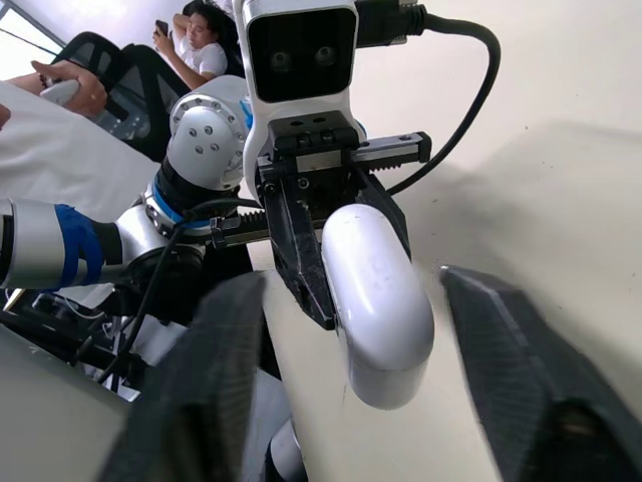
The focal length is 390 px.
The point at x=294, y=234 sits 14.8 cm from the camera.
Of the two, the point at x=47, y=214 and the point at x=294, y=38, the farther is the point at x=47, y=214.
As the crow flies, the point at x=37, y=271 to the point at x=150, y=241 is 8.6 cm.
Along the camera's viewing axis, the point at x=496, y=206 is 25.4 cm out.
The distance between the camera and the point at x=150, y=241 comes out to 34.7 cm.
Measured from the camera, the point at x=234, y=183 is 32.0 cm away.
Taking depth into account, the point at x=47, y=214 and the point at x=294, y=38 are 27.3 cm apart.
